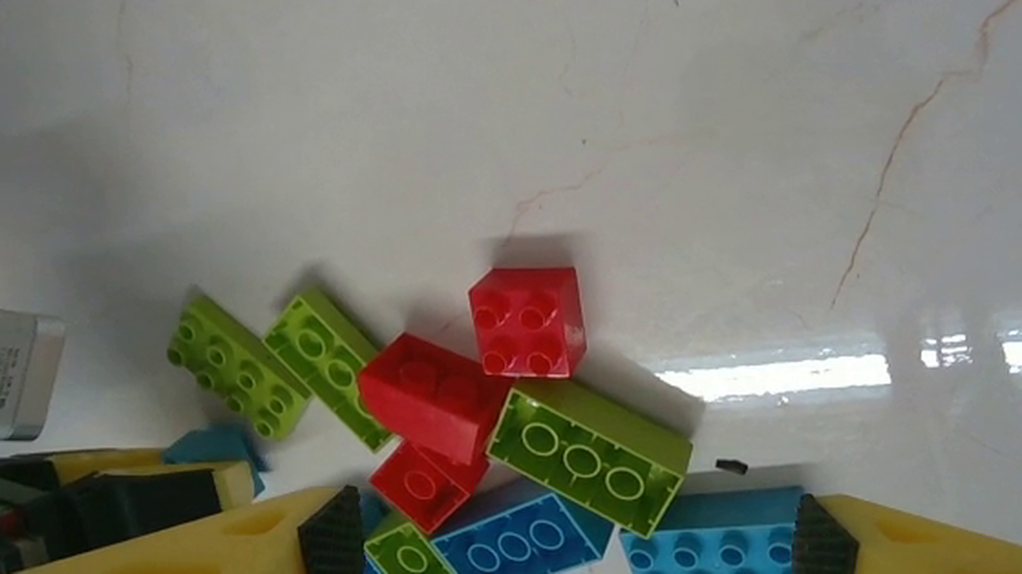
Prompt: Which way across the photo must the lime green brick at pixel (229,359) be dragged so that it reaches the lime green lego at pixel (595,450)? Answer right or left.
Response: right

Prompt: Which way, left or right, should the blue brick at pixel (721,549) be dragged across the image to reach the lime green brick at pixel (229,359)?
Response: left

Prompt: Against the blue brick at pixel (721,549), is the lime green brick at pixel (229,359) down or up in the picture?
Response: up

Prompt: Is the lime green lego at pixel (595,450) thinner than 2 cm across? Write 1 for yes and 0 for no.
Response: 0

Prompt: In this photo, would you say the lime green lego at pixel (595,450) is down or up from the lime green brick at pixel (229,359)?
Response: down

